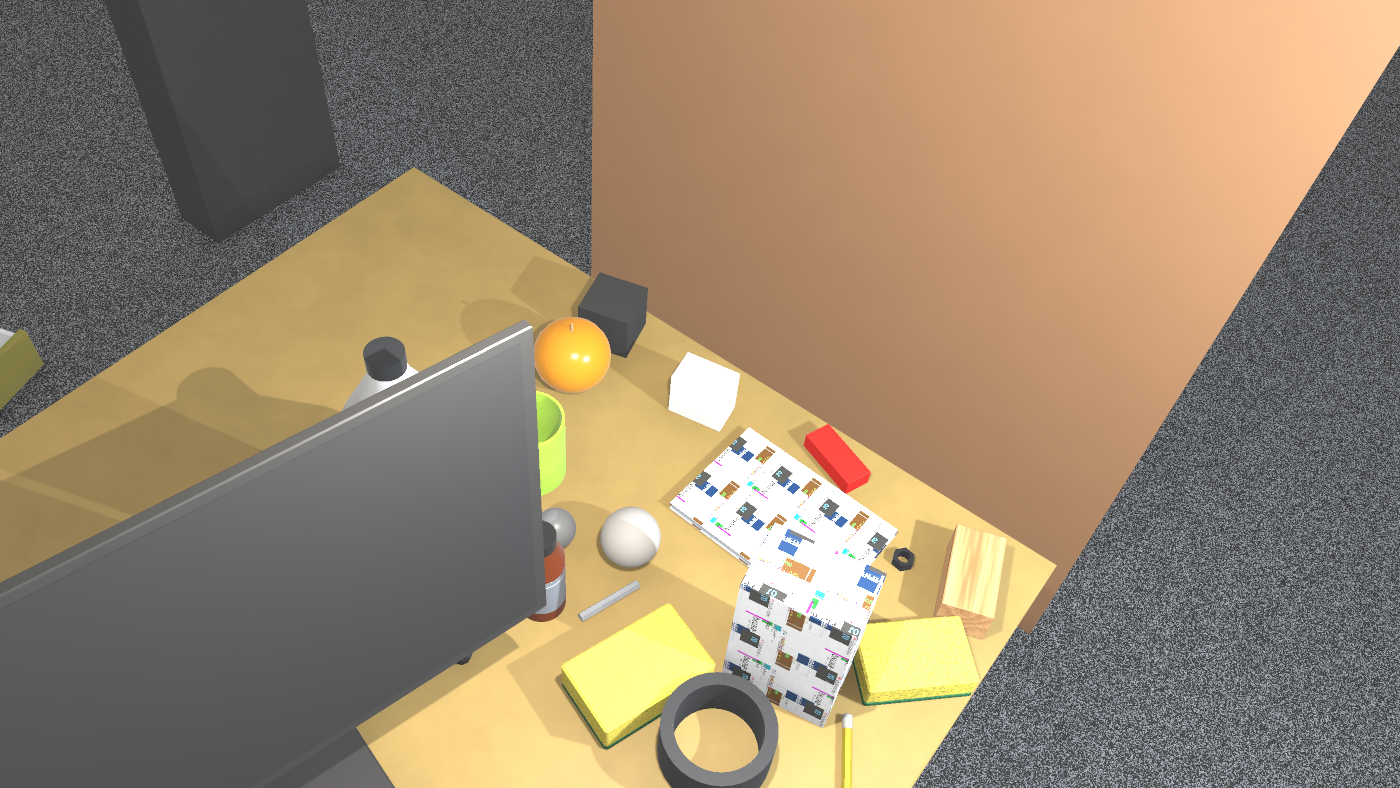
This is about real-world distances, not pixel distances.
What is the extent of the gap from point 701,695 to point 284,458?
49.4 cm

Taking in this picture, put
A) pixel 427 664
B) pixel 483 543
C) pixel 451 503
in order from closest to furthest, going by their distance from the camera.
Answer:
pixel 451 503, pixel 483 543, pixel 427 664

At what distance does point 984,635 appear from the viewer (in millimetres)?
1079

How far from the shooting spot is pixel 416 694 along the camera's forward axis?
3.314 feet

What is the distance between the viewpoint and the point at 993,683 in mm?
1782

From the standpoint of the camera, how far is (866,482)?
3.899 feet

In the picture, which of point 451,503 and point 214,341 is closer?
point 451,503

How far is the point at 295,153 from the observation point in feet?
7.479

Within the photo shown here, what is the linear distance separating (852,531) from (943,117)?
0.517 m

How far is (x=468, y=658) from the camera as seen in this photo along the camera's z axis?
102.3 cm

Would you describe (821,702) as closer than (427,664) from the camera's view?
No

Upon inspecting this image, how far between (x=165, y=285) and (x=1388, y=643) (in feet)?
7.252

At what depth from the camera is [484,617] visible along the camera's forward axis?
88.2 centimetres

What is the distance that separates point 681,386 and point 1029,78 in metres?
0.501

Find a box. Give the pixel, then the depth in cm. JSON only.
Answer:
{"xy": [800, 621], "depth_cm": 91.0}

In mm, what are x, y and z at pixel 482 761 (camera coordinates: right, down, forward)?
(-183, 309, 977)

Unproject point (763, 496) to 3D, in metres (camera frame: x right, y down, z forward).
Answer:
(0.063, 0.102, 1.157)

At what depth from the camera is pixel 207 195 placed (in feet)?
7.066
